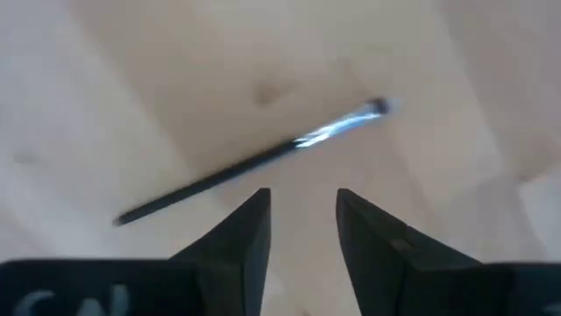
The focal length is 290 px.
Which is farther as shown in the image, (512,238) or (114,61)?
(512,238)

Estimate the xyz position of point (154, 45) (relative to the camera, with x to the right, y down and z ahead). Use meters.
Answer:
(-0.068, -0.060, 0.153)

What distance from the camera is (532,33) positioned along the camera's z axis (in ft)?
0.528

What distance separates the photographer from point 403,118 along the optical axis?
0.171m

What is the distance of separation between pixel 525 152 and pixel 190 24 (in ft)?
0.718

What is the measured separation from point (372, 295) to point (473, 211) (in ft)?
0.512

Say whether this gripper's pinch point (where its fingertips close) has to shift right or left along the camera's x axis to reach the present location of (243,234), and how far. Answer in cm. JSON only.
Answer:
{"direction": "left", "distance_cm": 2.0}

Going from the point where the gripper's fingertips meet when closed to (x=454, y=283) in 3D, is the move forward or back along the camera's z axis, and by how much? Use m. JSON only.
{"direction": "back", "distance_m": 0.063}

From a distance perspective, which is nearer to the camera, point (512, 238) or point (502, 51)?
point (502, 51)

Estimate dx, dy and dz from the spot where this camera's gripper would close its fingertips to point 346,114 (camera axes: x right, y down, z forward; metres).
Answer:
(0.028, -0.044, 0.059)

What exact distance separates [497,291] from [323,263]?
0.169m

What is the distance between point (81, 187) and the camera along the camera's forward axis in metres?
0.175

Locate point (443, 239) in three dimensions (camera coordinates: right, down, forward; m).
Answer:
(0.112, 0.057, 0.195)

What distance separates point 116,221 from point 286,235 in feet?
0.363

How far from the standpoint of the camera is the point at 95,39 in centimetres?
15.1

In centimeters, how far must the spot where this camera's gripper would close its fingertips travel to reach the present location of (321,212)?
8.1

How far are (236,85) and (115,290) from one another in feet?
0.456

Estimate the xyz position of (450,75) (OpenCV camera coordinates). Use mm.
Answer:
(99, -48, 165)

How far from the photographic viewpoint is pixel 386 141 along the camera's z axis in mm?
175

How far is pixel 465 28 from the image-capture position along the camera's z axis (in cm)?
15.9

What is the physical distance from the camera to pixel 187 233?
0.187 metres

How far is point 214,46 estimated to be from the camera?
0.509 ft

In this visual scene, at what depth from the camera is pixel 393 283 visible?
0.065 meters

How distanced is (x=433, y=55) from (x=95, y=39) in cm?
18.6
